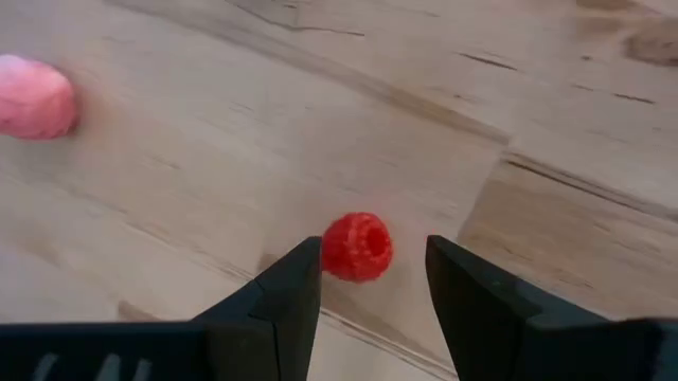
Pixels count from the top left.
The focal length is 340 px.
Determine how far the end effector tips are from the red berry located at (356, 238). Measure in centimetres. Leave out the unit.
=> 1.0
